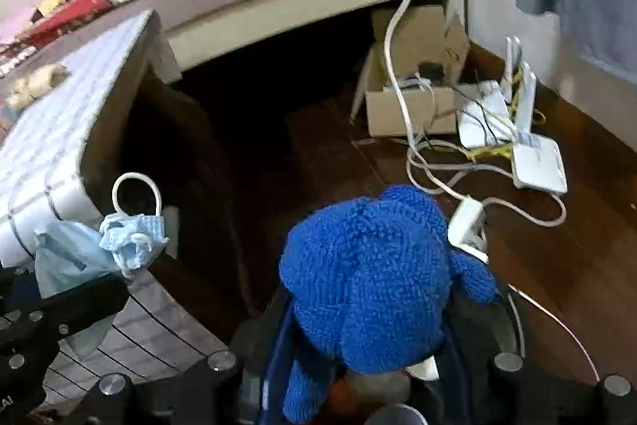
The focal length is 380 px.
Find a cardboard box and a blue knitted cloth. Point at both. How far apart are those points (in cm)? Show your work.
Cardboard box: at (424, 37), depth ≈ 93.6 cm
Blue knitted cloth: at (369, 270), depth ≈ 8.7 cm
Offset in the image plane ≈ 45.4 cm
Depth offset = 93.6 − 8.7 = 84.9 cm
Total distance = √(offset in the image plane² + depth offset²) = √(45.4² + 84.9²) = 96.3 cm
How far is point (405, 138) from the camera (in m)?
0.86
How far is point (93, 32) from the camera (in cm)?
57.2
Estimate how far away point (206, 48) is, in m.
0.72
